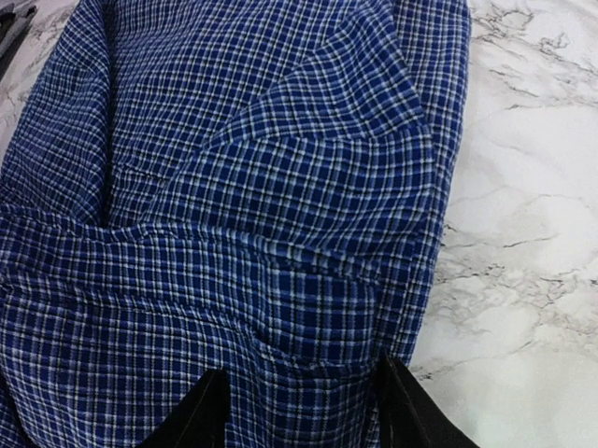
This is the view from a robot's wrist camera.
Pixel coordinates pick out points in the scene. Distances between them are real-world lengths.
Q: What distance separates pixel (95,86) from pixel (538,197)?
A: 9.4 inches
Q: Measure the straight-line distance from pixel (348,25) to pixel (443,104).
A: 2.2 inches
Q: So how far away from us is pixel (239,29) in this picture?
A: 5.7 inches
